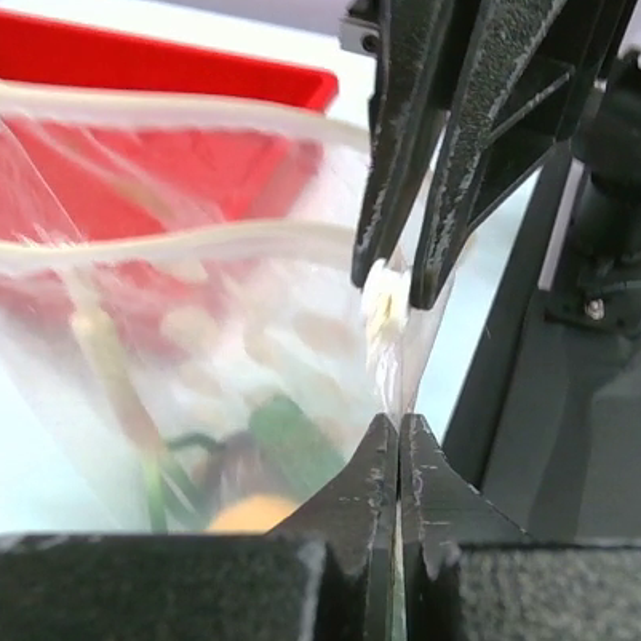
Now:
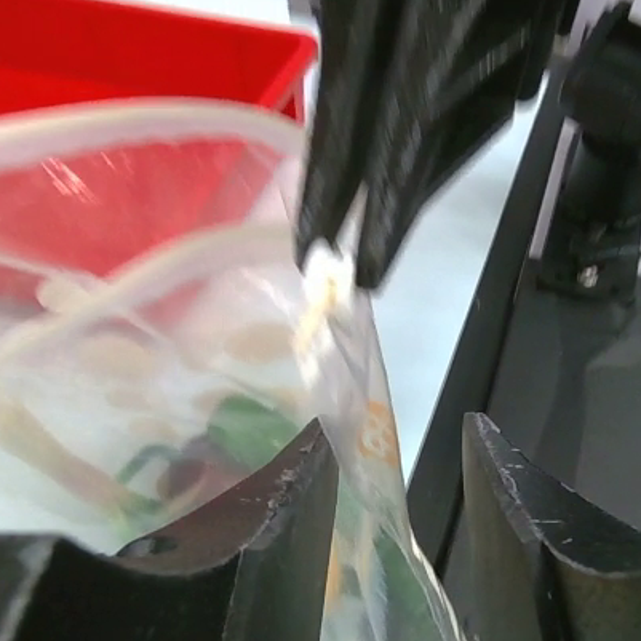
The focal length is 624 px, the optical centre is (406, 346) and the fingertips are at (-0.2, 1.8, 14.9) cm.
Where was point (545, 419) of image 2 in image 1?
[552, 447]
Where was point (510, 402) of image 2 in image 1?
[518, 429]
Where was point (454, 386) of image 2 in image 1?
[464, 412]
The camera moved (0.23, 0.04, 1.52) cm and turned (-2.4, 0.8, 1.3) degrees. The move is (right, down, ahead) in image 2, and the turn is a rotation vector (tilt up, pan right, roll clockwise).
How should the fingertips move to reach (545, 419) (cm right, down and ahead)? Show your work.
Same point in image 1: (552, 447)
Lens distortion: small
Without the rotation = (552, 447) rotated by (2.4, -0.8, -1.3) degrees = (544, 417)
Disparity in y = 417 - 419 = -2 px, too small to triangulate
Estimated depth ≈ 38.9 cm
Right of the camera = (x - centre x) · depth / focal length = (545 - 406) · 38.9 / 624 = 8.7 cm
Down from the camera = (y - centre y) · depth / focal length = (419 - 346) · 38.9 / 624 = 4.6 cm
Offset = (right, down, depth) - fingertips = (8.7, 4.6, 38.9) - (-0.2, 1.8, 14.9) = (8.9, 2.8, 24.0) cm
If I closed now, would that point be between the fingertips? no
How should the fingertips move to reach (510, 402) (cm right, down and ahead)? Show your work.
Same point in image 1: (518, 429)
Lens distortion: small
Without the rotation = (518, 429) rotated by (2.4, -0.8, -1.3) degrees = (510, 400)
Disparity in y = 400 - 402 = -2 px, too small to triangulate
Estimated depth ≈ 39.7 cm
Right of the camera = (x - centre x) · depth / focal length = (510 - 406) · 39.7 / 624 = 6.6 cm
Down from the camera = (y - centre y) · depth / focal length = (402 - 346) · 39.7 / 624 = 3.6 cm
Offset = (right, down, depth) - fingertips = (6.6, 3.6, 39.7) - (-0.2, 1.8, 14.9) = (6.8, 1.8, 24.8) cm
If I closed now, would that point be between the fingertips? no
